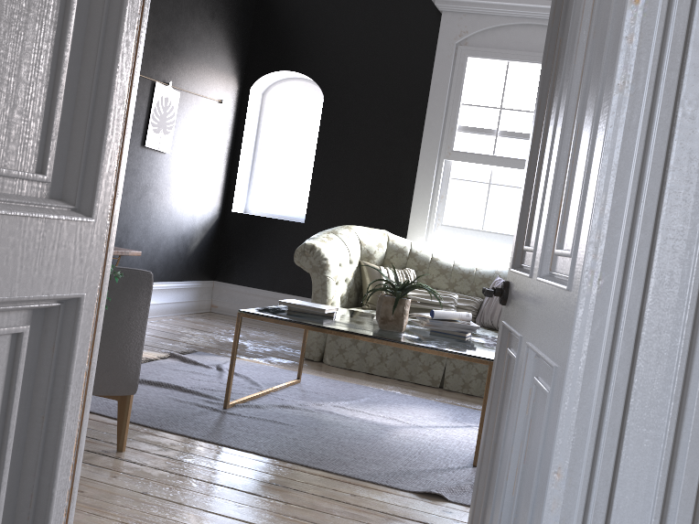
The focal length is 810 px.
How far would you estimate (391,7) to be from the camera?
8090 millimetres

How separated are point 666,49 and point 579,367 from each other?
1.12ft

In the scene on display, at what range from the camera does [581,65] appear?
1.97 metres

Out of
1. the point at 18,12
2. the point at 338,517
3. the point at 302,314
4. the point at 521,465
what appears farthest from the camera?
the point at 302,314

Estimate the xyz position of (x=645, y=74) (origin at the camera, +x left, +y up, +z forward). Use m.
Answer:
(-0.31, 0.19, 0.82)

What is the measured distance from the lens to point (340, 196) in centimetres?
825

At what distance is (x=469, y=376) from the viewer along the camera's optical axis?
20.1 ft

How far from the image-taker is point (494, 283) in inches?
273

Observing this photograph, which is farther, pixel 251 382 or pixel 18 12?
pixel 251 382

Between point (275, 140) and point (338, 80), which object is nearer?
point (338, 80)

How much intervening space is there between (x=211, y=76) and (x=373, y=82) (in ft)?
5.22

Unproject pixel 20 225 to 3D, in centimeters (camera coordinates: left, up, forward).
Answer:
(62, 7, 156)

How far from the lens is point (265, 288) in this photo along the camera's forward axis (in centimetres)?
850

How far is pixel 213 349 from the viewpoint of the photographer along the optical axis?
253 inches

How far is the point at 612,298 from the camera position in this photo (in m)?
0.83

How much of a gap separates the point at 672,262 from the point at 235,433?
3.52m

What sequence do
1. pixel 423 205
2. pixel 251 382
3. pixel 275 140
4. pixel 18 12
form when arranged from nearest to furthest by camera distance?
pixel 18 12 < pixel 251 382 < pixel 423 205 < pixel 275 140

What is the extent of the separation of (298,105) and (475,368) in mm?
3940

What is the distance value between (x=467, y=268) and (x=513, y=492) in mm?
5286

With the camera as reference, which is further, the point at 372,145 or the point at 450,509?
the point at 372,145

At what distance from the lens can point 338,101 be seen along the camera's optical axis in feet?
27.1

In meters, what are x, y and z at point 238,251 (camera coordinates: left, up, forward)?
(1.16, 0.11, 8.60)

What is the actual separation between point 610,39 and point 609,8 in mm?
196
